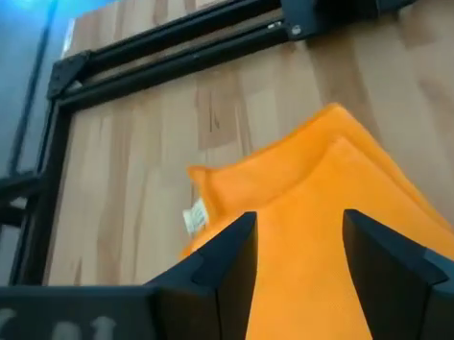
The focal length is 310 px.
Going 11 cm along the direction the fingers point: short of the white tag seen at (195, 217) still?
yes
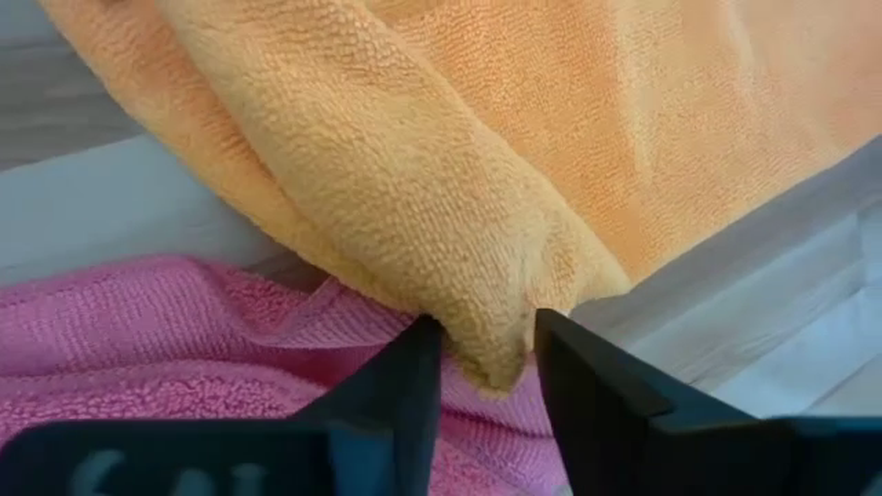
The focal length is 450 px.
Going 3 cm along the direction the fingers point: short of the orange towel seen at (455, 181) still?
no
